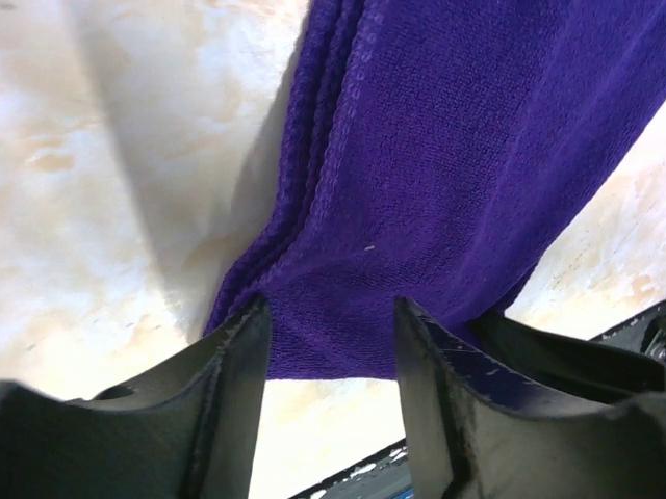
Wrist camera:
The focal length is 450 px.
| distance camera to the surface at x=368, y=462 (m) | 0.271 |
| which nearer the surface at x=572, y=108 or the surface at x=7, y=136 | surface at x=7, y=136 |
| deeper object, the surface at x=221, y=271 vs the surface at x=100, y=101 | surface at x=221, y=271 |
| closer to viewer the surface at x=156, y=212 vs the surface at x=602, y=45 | surface at x=156, y=212 |
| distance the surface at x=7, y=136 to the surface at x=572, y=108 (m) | 0.170 |
